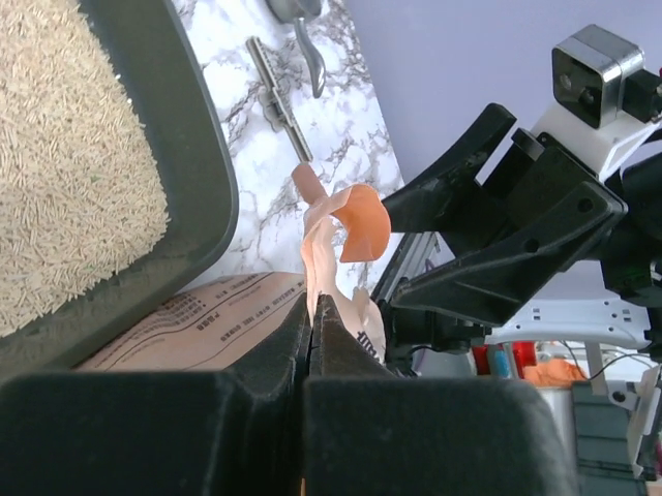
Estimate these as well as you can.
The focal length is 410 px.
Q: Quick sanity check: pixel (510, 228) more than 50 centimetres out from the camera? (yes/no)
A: No
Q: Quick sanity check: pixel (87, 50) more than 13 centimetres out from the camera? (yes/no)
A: Yes
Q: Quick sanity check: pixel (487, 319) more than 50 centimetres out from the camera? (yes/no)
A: No
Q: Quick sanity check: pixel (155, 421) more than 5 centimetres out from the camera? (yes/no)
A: No
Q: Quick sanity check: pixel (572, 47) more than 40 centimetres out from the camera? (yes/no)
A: No
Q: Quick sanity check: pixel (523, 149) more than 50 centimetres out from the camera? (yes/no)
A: No
